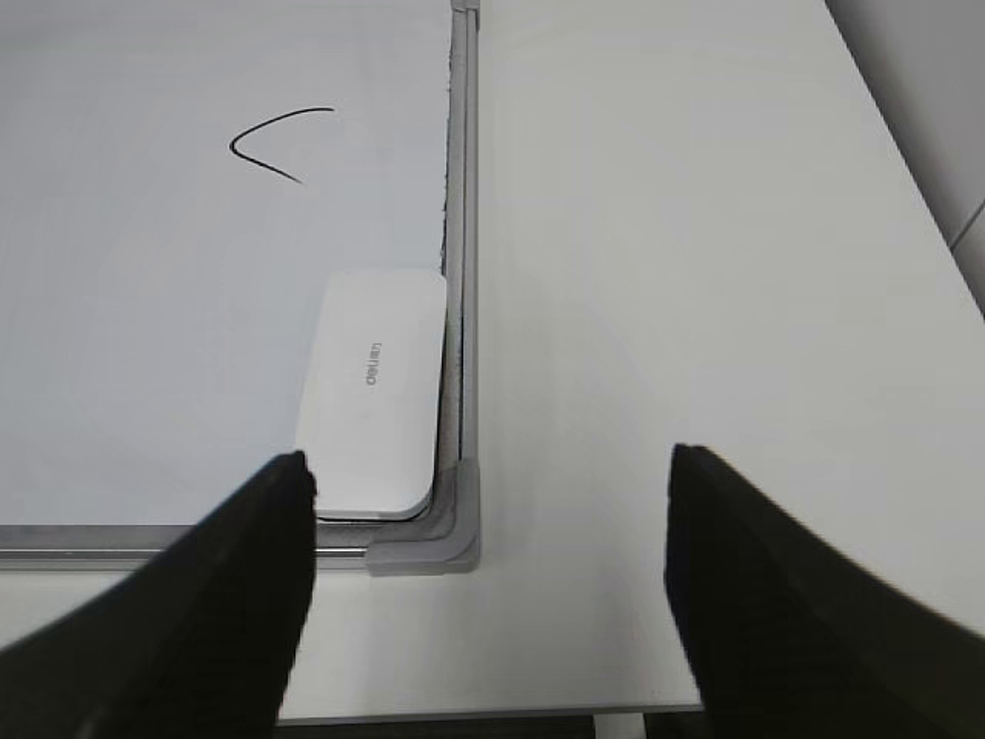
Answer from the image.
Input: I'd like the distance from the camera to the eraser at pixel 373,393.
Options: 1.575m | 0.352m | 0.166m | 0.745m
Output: 0.352m
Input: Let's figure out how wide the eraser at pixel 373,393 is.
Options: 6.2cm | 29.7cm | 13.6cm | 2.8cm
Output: 6.2cm
